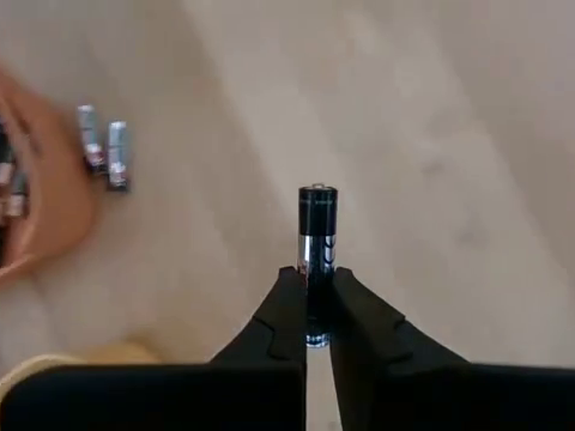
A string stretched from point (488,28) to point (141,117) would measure 0.242 meters.
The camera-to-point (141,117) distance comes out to 0.275 meters.
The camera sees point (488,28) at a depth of 0.254 meters.
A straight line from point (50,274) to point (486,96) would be 0.326 meters long.
